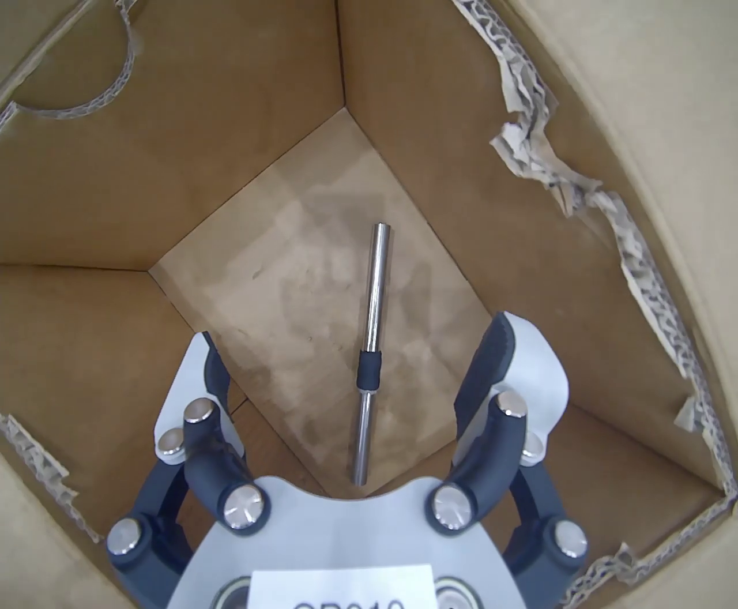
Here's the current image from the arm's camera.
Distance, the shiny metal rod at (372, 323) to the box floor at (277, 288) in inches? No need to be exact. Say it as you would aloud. four inches
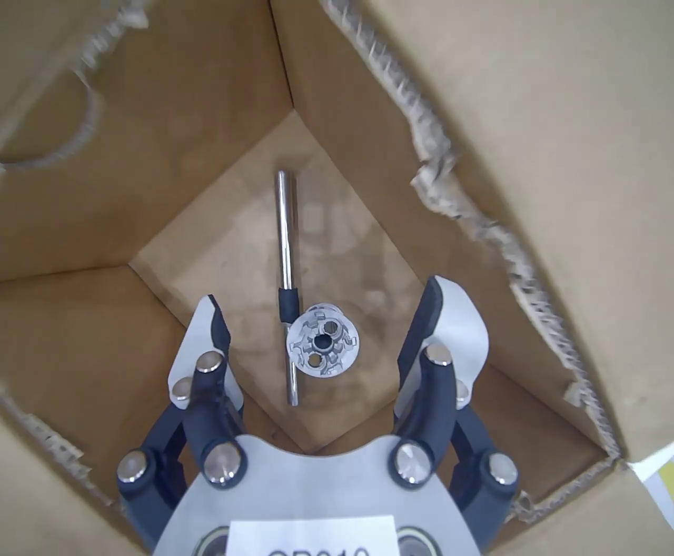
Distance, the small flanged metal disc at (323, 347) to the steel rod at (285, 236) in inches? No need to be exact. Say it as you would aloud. four inches
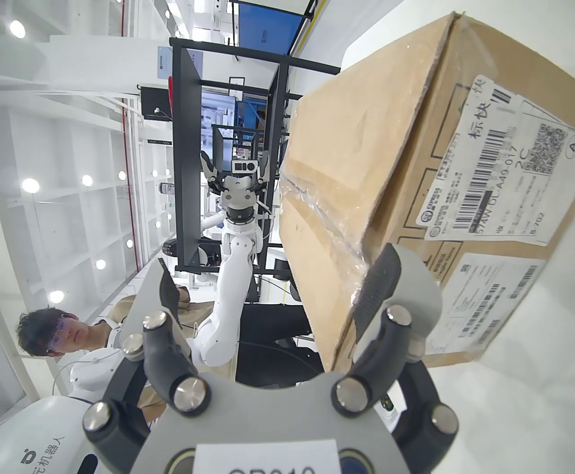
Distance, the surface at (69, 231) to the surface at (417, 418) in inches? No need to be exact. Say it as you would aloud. two hundred fourteen inches
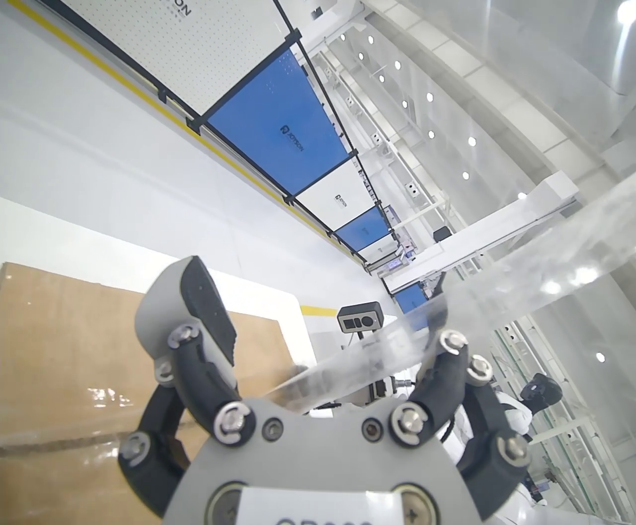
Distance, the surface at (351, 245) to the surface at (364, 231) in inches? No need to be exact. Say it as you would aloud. twenty inches
